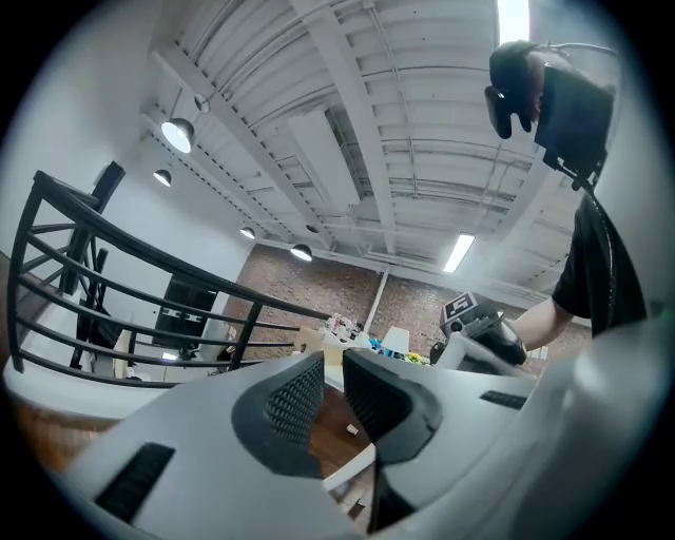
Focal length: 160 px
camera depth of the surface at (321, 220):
4.3 metres
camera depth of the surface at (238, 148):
2.4 metres
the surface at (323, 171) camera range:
2.1 metres
